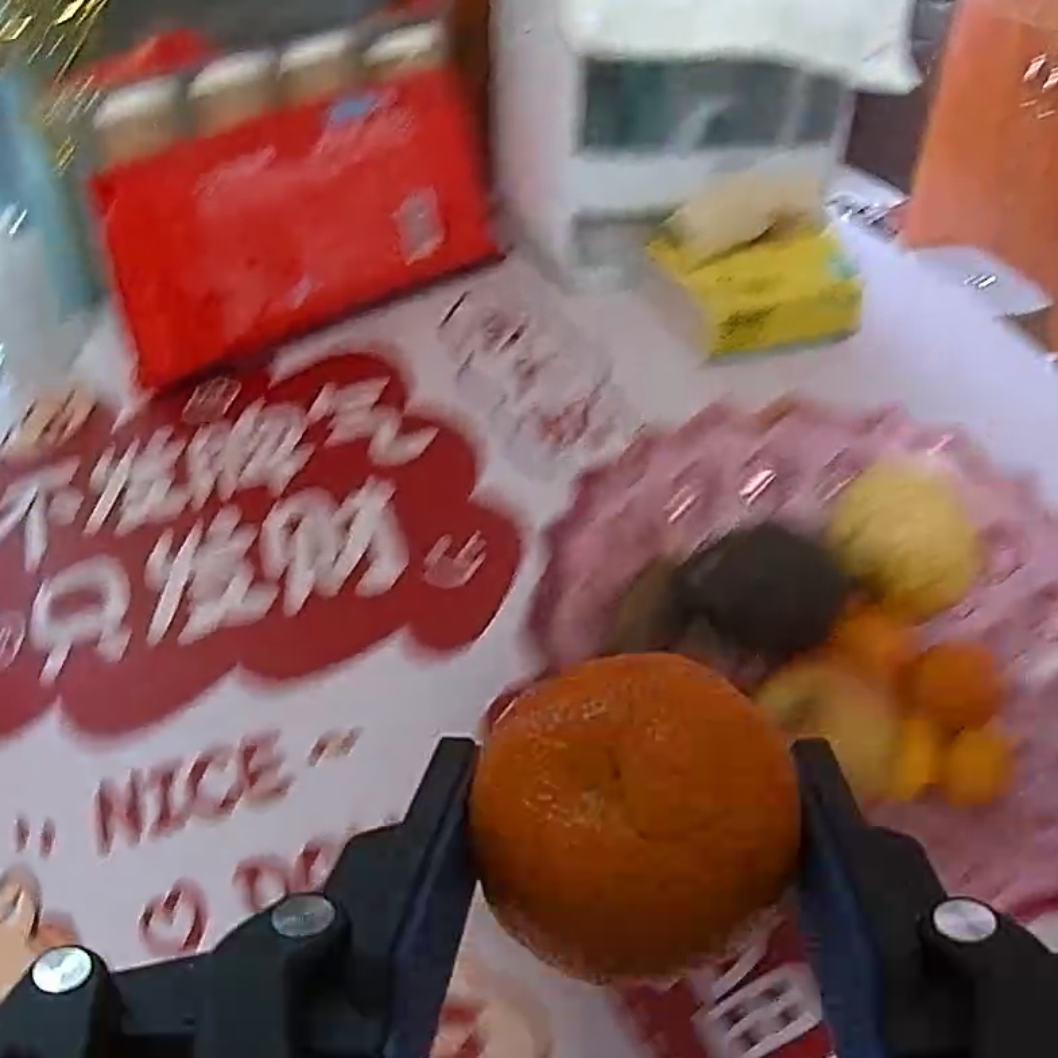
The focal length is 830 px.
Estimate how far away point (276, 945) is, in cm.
7.3
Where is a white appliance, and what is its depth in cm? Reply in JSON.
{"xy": [674, 38], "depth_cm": 44.7}
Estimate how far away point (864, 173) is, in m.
2.887
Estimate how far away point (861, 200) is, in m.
2.697
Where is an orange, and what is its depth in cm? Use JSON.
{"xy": [636, 793], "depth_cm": 9.6}
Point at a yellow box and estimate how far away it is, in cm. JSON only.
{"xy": [771, 294], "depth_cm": 53.4}
